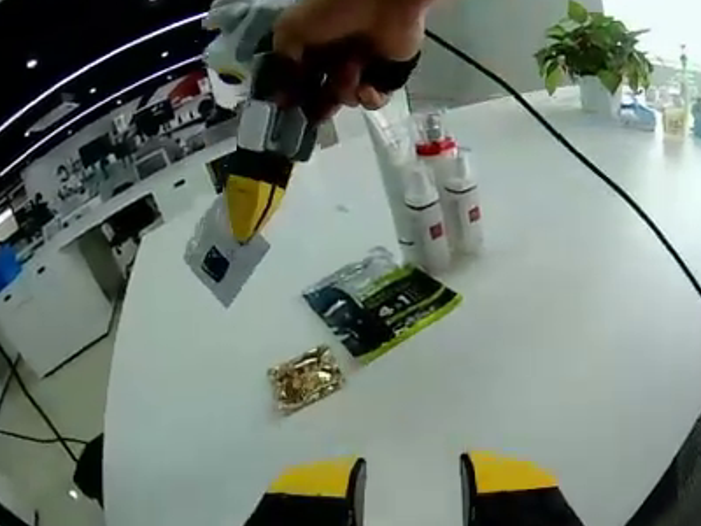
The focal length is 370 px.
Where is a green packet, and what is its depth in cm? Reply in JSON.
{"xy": [377, 300], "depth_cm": 37.7}
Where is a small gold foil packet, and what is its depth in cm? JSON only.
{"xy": [304, 379], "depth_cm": 30.9}
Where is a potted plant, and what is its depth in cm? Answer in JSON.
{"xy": [591, 49], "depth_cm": 80.9}
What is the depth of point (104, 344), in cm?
190.2
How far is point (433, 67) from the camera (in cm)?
307.9
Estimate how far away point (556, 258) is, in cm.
38.0
